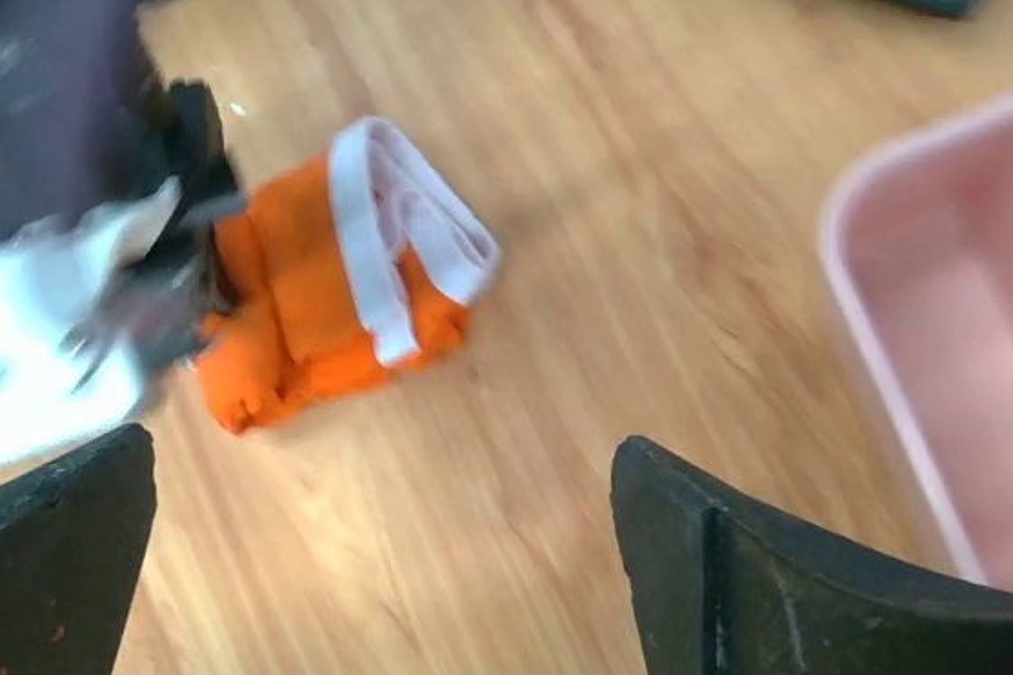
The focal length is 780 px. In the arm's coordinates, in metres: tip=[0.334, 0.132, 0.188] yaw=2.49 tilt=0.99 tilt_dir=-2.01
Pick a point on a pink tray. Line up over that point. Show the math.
Pink tray: pixel (1006, 230)
Going straight down, the gripper lands at: (546, 429)
Gap right in the image ≈ 0.162 m
Gap up in the image ≈ 0.068 m
Image right, in the arm's axes = (cos(yaw), sin(yaw)) = (cos(2.49), sin(2.49)) = (-0.795, 0.606)
Image up, in the arm's axes = (-sin(yaw), cos(yaw)) = (-0.606, -0.795)
Move = gap right · image right + gap up · image up = 0.162 · (-0.795, 0.606) + 0.068 · (-0.606, -0.795) = (-0.170, 0.044) m
New position = tip + move = (0.334, 0.132) + (-0.170, 0.044) = (0.164, 0.176) m
Distance to move = √((-0.170)² + 0.044²) = 0.176 m
Lined up before moving (within 0.02 m)? 0.176 ≥ 0.02, so no
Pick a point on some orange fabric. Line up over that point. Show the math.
Orange fabric: pixel (288, 357)
Going straight down, the gripper lands at: (546, 429)
Gap right in the image ≈ -0.106 m
Gap up in the image ≈ 0.031 m
Image right, in the arm's axes = (cos(yaw), sin(yaw)) = (cos(2.49), sin(2.49)) = (-0.795, 0.606)
Image up, in the arm's axes = (-sin(yaw), cos(yaw)) = (-0.606, -0.795)
Move = gap right · image right + gap up · image up = -0.106 · (-0.795, 0.606) + 0.031 · (-0.606, -0.795) = (0.065, -0.089) m
New position = tip + move = (0.334, 0.132) + (0.065, -0.089) = (0.399, 0.043) m
Distance to move = √(0.065² + (-0.089)²) = 0.110 m
Lined up before moving (within 0.02 m)? 0.110 ≥ 0.02, so no
